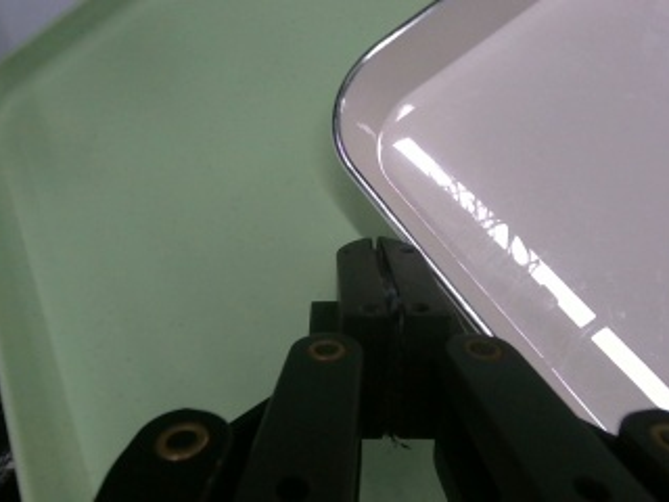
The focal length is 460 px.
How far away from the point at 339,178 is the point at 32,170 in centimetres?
13.0

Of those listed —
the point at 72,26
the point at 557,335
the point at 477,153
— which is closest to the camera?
the point at 557,335

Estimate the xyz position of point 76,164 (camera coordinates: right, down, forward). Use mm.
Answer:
(-100, -34, 175)

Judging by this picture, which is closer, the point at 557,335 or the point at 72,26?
the point at 557,335

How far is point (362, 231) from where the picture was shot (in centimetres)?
13.0

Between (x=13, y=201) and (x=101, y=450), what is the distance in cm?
10.8

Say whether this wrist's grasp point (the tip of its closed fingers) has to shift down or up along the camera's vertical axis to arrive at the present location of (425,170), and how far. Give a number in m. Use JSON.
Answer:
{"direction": "up", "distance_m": 0.029}

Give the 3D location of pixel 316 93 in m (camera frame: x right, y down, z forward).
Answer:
(-0.006, -0.053, 0.153)

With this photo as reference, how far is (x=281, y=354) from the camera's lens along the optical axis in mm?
124

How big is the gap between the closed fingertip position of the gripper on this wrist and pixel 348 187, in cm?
3.5

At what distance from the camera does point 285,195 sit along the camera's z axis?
0.14m

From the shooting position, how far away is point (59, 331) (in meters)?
0.15

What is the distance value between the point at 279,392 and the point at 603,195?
0.10m

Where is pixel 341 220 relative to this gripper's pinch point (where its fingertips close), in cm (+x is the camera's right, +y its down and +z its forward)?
(-0.7, -1.5, 2.1)

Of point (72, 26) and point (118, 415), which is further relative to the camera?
point (72, 26)

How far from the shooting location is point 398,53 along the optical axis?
12.9cm

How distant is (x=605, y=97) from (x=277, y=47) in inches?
4.31

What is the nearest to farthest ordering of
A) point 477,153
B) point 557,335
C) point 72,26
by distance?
point 557,335
point 477,153
point 72,26

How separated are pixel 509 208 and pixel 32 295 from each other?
0.515 feet

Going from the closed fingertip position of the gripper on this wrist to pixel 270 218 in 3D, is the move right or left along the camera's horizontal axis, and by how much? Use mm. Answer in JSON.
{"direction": "left", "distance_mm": 29}

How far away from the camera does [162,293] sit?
143mm

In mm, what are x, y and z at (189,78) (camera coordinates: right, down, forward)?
(-56, -66, 174)

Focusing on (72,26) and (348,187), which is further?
(72,26)

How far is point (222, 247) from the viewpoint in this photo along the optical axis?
0.14 metres

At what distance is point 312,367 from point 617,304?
0.08 m

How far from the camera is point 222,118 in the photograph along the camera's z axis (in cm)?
16.2

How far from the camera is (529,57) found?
133 mm
